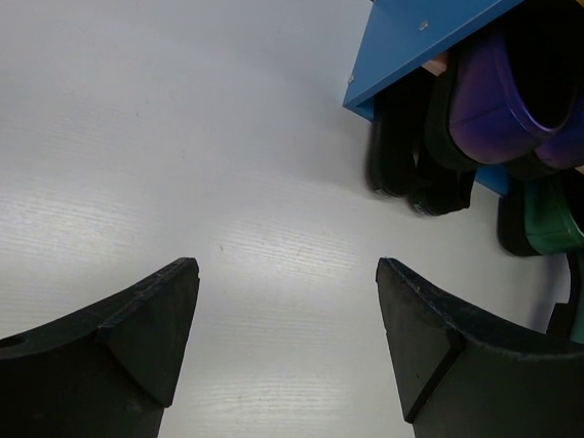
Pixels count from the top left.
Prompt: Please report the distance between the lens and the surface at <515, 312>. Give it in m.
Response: 0.59 meters

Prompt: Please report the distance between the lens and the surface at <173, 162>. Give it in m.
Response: 0.41 meters

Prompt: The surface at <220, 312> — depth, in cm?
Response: 41 centimeters

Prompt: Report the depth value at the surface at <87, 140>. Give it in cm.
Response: 38 centimeters

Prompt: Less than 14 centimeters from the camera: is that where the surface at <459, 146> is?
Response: no

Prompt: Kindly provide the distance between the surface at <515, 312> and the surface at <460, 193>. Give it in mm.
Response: 254 millimeters

